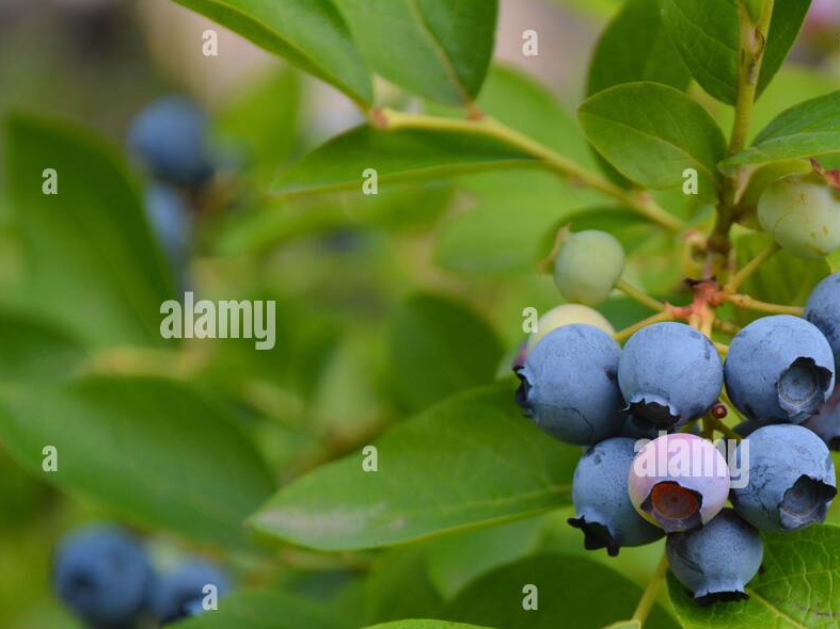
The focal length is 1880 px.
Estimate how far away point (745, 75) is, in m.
0.24
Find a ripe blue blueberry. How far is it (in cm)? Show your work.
Position in the image: (572, 386)
Opposite edges: (565, 326), (582, 446)
Size in pixels = √((582 - 565)² + (446 - 326)²) = 121 px
Real size ≈ 1.5 cm
Distance from the camera = focal length × real size / size in pixels = 1880 × 1.5 / 121 = 23.3 cm
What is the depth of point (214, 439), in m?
0.30
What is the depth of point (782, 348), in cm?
22.2
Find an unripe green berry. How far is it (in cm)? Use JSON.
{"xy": [804, 215], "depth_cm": 23.4}
